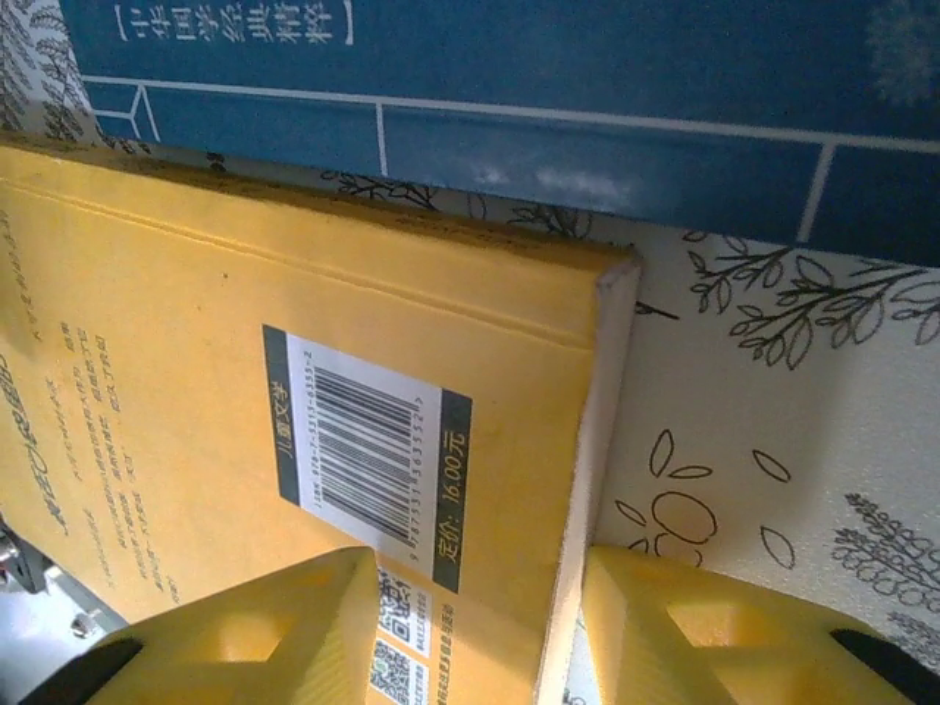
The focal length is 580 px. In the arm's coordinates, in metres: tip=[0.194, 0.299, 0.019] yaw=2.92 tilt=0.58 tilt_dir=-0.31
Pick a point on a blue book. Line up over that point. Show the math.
Blue book: pixel (588, 103)
Spot straight below the gripper: (481, 570)
Gap right in the picture ≈ 0.015 m
Gap up in the picture ≈ 0.069 m
Picture right, in the arm's axes = (cos(yaw), sin(yaw)) = (cos(2.92), sin(2.92)) = (-0.976, 0.220)
Picture up, in the arm's axes = (-sin(yaw), cos(yaw)) = (-0.220, -0.976)
Move = gap right * picture right + gap up * picture up = 0.015 * (-0.976, 0.220) + 0.069 * (-0.220, -0.976) = (-0.030, -0.064) m
New position = tip + move = (0.194, 0.299) + (-0.030, -0.064) = (0.164, 0.235) m
Length of the move = sqrt((-0.030)^2 + (-0.064)^2) = 0.071 m
Lined up to begin with (within 0.02 m)? 0.071 >= 0.02, so no
